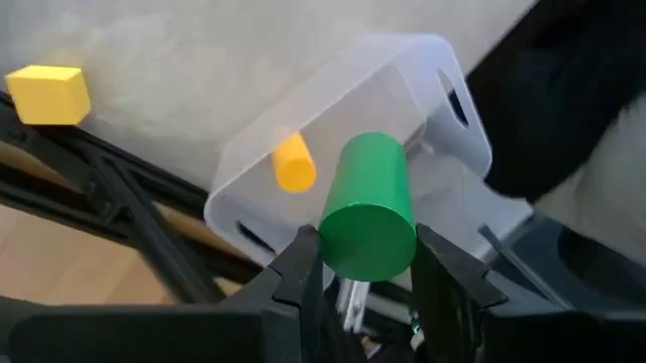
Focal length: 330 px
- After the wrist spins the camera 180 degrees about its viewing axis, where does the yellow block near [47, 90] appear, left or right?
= right
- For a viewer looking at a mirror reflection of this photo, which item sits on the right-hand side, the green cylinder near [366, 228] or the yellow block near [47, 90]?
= the yellow block
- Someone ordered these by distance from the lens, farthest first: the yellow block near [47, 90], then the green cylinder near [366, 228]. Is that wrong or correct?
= correct
